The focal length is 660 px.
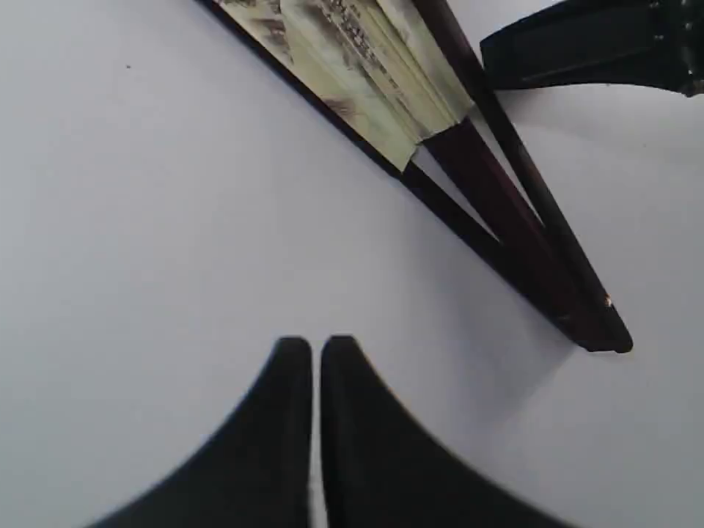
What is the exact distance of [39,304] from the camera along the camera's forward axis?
0.21 metres

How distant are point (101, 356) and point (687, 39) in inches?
8.91

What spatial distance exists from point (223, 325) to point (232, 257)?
25mm

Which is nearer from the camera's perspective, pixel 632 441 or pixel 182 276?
pixel 182 276

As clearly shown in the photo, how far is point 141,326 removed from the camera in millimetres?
228

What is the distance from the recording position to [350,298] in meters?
0.27

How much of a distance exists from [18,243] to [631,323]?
29.4cm

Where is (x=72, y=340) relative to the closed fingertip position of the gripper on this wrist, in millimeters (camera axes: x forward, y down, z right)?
(93, 3, -87)

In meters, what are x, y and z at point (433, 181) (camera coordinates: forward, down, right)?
(0.294, -0.037, 0.036)

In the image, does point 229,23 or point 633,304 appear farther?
point 633,304

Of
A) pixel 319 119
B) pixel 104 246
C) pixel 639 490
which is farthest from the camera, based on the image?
pixel 639 490

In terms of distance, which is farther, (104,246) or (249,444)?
(104,246)

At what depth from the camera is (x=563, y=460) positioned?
32.4 cm

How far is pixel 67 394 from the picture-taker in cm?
21.5

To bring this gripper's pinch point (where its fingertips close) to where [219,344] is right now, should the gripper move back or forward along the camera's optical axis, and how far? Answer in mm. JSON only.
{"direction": "forward", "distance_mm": 119}

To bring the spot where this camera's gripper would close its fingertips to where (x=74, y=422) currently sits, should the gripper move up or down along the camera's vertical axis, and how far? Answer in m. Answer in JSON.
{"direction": "down", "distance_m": 0.029}

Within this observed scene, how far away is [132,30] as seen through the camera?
0.757 ft

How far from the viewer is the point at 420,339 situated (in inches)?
11.35

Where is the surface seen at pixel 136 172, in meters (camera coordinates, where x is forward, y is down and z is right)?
(0.229, -0.032, -0.076)

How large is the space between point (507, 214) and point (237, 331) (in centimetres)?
13.5

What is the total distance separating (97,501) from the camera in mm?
218

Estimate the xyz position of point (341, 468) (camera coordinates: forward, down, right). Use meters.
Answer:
(0.078, 0.023, -0.001)

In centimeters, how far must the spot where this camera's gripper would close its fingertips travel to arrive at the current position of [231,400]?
13.0

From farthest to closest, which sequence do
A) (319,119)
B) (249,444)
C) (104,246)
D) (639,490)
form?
(639,490) > (319,119) > (104,246) > (249,444)

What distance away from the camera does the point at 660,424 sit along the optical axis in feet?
1.19

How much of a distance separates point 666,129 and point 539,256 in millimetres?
137

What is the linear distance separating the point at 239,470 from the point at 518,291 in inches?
10.22
